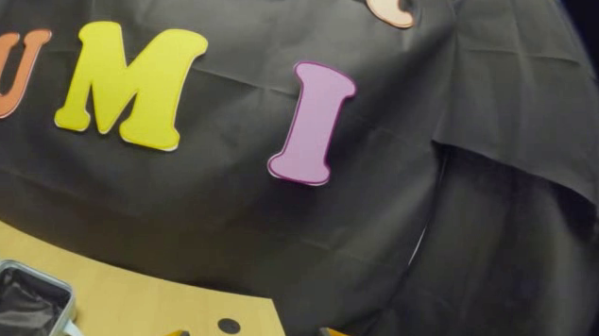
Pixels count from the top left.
(1) What distance is pixel x=333, y=74 from the camera at? Reply in plain English.
Solution: Looking through the camera, pixel x=333, y=74 is about 0.764 metres away.
(2) How far from pixel x=30, y=177 is pixel x=177, y=260? Reply in plain English.
Solution: distance from pixel x=177, y=260 to pixel x=30, y=177 is roughly 0.489 metres
(3) Give the depth of pixel x=112, y=184 relative to the camera. Reply in plain English.
Solution: Seen from the camera, pixel x=112, y=184 lies at a depth of 0.668 metres.
(4) how much deeper in the frame is pixel x=167, y=110 than pixel x=101, y=301
Reply in plain English.
Solution: Seen from the camera, pixel x=167, y=110 lies further off than pixel x=101, y=301 by about 0.163 metres.
